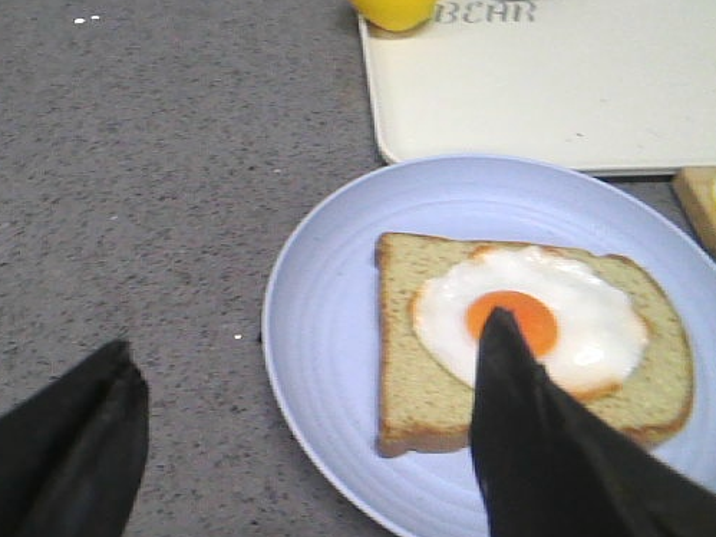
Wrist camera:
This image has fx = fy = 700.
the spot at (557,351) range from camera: 0.313 m
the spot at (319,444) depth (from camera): 0.292 m
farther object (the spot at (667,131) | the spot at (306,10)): the spot at (306,10)
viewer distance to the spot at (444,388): 0.308 m
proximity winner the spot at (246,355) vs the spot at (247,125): the spot at (246,355)
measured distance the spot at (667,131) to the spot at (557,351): 0.229 m
